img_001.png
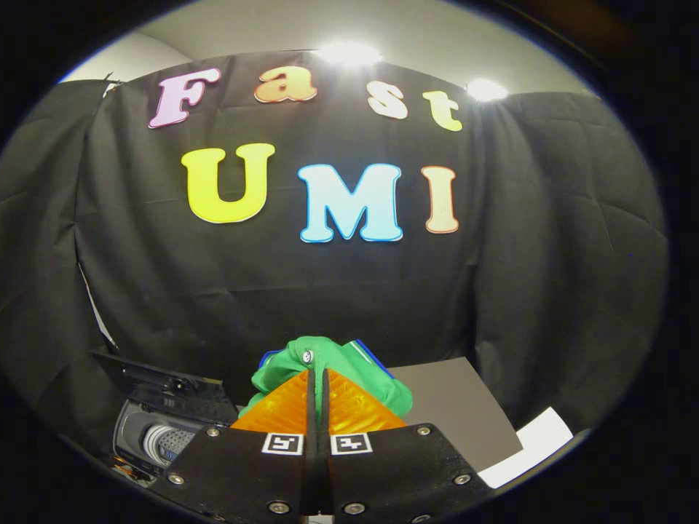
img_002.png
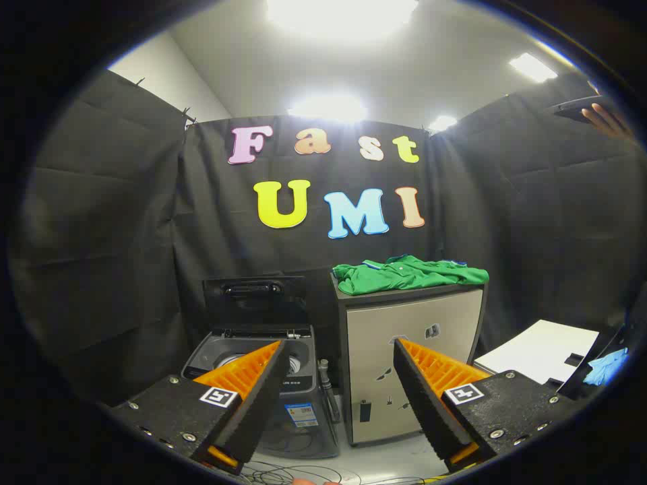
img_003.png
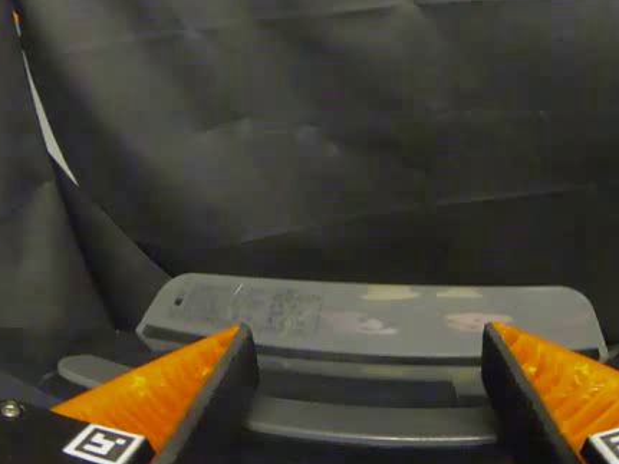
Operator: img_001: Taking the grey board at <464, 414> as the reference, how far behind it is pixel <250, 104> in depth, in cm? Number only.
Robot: 33.0
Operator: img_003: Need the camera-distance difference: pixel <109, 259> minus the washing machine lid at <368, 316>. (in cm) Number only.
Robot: 39.4
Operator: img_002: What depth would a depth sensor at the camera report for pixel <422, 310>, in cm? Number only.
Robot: 46.4
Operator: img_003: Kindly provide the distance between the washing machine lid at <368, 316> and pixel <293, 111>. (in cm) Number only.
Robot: 44.2
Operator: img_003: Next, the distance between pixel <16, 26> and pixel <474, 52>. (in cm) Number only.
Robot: 70.4
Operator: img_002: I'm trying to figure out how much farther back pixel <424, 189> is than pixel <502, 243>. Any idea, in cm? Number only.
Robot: 44.4
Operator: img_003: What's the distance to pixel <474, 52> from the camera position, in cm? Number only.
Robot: 62.6
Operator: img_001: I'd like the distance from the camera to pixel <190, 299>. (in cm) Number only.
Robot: 72.1
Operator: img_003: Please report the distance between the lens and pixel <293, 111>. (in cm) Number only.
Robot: 70.1
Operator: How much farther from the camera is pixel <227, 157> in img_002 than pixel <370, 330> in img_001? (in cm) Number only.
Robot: 20.3
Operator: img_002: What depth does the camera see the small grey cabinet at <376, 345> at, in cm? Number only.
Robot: 46.6
